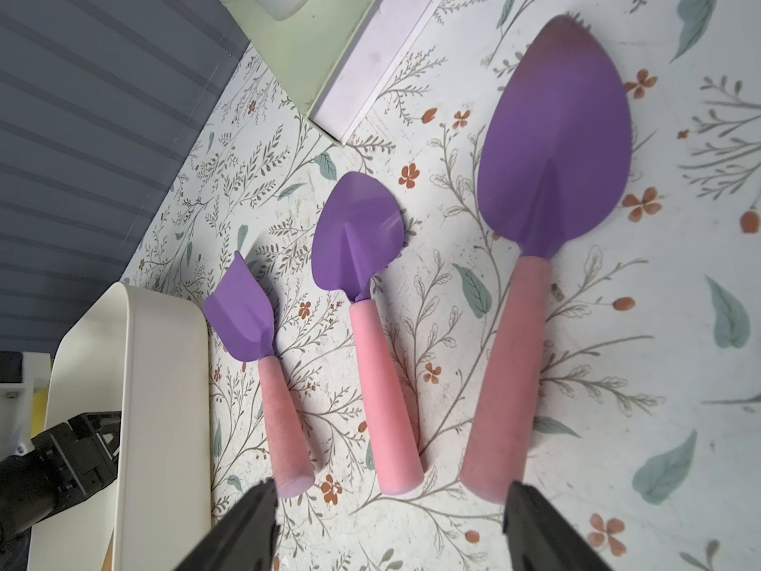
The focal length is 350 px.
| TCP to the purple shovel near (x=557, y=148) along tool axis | 13.1 cm |
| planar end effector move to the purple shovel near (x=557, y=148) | 8.2 cm to the right; 7.5 cm up |
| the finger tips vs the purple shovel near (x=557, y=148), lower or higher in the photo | lower |
